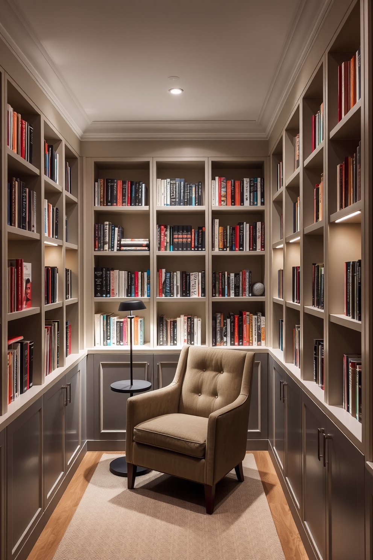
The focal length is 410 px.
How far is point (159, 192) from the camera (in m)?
3.639
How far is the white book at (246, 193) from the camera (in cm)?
363.5
